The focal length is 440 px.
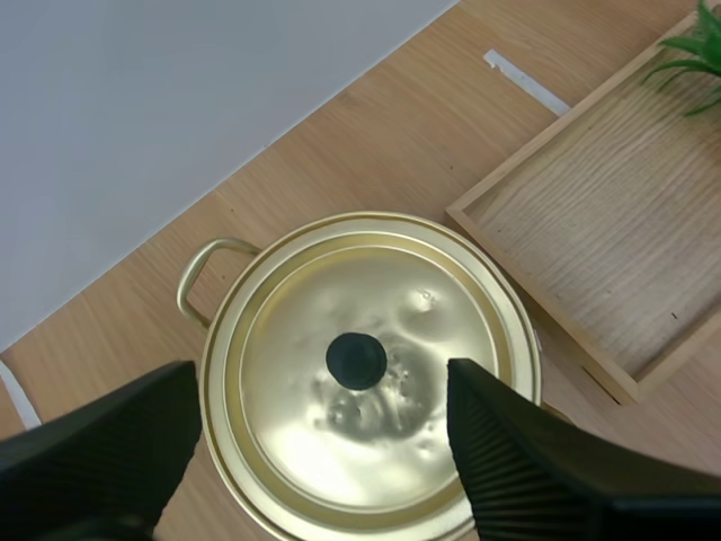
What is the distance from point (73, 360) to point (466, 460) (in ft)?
1.089

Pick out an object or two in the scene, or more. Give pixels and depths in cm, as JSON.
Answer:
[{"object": "black lid knob", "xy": [357, 362], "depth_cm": 19.5}]

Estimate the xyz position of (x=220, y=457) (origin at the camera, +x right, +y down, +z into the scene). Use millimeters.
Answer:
(-74, 93, 216)

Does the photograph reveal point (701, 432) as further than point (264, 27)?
No

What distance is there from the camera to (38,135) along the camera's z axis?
269mm

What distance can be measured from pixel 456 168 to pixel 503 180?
41 mm

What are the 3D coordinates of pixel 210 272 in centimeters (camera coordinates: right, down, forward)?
(-11.9, 0.2, 32.9)

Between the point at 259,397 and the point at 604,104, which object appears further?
the point at 604,104

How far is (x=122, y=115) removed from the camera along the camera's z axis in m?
0.288

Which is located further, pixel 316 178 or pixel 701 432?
pixel 316 178

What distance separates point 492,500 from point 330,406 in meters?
0.140

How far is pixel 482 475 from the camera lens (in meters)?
0.087

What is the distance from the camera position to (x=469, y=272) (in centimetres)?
22.8

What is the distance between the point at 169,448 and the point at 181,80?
273mm

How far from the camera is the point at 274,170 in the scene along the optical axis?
35.0 cm

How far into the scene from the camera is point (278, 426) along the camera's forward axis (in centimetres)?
21.8

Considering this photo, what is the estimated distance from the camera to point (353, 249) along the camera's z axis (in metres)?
0.245

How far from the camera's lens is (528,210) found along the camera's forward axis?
0.300 metres
